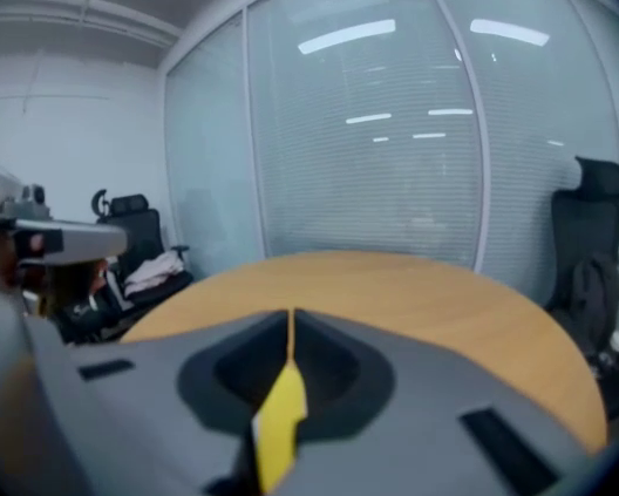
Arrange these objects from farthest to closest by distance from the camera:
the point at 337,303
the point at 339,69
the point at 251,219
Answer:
the point at 251,219 → the point at 339,69 → the point at 337,303

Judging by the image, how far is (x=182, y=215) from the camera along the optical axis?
4.409 feet

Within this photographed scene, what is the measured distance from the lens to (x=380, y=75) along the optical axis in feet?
1.71

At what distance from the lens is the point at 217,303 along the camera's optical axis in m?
0.44

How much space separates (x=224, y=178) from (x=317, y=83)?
0.79 metres

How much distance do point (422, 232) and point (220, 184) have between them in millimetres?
1180

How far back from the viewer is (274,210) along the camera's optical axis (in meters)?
0.94

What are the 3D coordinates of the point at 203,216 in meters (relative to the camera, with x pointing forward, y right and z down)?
(1.211, -0.823, -0.234)

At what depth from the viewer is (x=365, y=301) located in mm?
442

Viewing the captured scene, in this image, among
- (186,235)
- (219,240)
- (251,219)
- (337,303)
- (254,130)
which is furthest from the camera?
(186,235)

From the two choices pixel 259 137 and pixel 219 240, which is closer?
pixel 259 137

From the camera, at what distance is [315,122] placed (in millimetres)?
699

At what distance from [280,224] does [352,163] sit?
19.09 inches

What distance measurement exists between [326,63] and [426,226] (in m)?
0.86

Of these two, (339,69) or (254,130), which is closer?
(339,69)

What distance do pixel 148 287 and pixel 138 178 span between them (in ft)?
3.37

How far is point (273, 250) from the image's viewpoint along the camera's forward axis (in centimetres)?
102.6

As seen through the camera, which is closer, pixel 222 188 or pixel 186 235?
pixel 222 188

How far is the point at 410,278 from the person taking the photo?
52.9cm

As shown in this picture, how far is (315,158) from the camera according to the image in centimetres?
76.2

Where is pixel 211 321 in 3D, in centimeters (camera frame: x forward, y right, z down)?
(36.9, -22.4, 18.0)

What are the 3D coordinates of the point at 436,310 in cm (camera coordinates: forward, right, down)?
(37.1, 29.8, 15.0)

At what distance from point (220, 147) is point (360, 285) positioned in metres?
1.13
